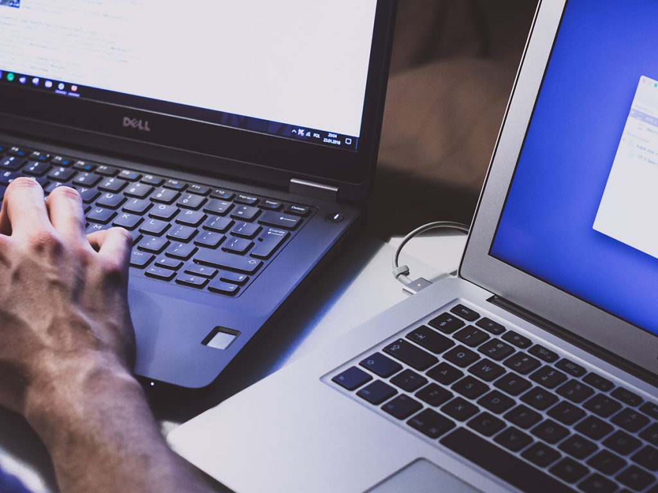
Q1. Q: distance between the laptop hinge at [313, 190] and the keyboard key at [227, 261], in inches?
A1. roughly 3.8 inches

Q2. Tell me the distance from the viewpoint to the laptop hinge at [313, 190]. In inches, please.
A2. roughly 28.8 inches

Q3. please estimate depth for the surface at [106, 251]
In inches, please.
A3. roughly 25.2 inches

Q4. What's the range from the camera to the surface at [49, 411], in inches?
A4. roughly 22.2 inches

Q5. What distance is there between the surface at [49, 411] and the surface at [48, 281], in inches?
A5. roughly 3.3 inches

